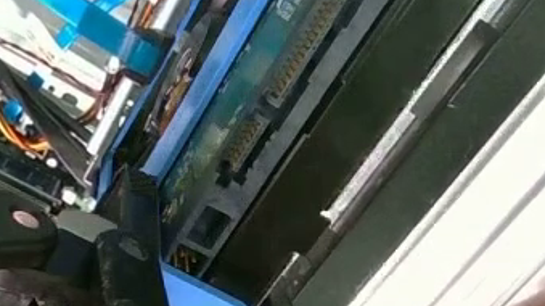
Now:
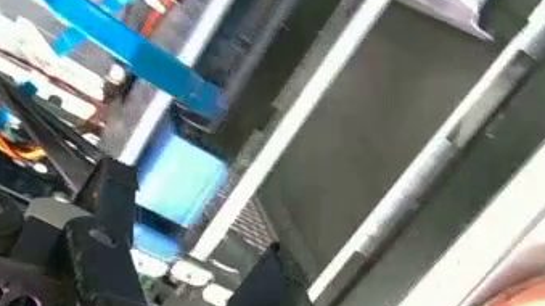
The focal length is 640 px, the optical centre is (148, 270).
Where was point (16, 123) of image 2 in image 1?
[24, 114]
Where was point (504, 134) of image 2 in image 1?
[467, 105]
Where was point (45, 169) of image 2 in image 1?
[55, 163]
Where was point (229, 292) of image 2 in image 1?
hidden
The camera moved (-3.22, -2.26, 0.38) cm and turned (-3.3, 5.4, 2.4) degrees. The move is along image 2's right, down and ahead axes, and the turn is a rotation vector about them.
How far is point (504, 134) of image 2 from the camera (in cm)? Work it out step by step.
Match in image 1: (467, 105)
Lens distortion: small
Corrected for the turn = (467, 105) rotated by (3.3, -5.4, -2.4) degrees = (392, 61)
Parallax in x = 392 - 504 = -112 px
Pixels from centre = 392 - 148 = 244 px
Depth = (focal length × move right - pixels from centre × move ahead) / parallax = (640 × (-3.22) - 244 × 0.38) / (-112) = (-2060.8 - 92.72) / (-112) = -2153.52 / (-112) = 19.2 cm
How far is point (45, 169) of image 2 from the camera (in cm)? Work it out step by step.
Match in image 1: (55, 163)
Lens distortion: small
Corrected for the turn = (55, 163) rotated by (3.3, -5.4, -2.4) degrees = (-14, 128)
Parallax in x = -14 - 45 = -59 px
Pixels from centre = -14 - 148 = -162 px
Depth = (focal length × move right - pixels from centre × move ahead) / parallax = (640 × (-3.22) - (-162) × 0.38) / (-59) = (-2060.8 - (-61.56)) / (-59) = -1999.24 / (-59) = 33.9 cm
